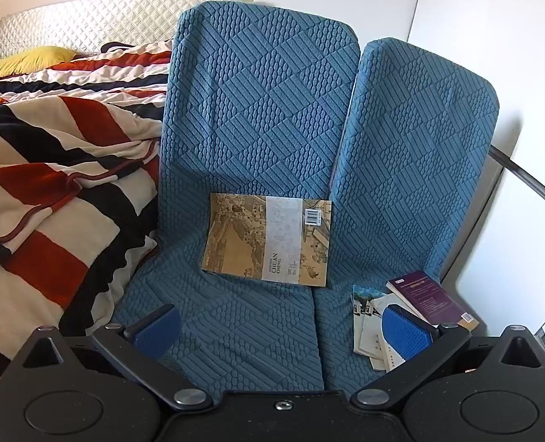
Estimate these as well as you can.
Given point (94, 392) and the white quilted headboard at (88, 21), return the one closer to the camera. point (94, 392)
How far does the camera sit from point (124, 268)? 545mm
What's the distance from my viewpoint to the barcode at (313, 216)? 667mm
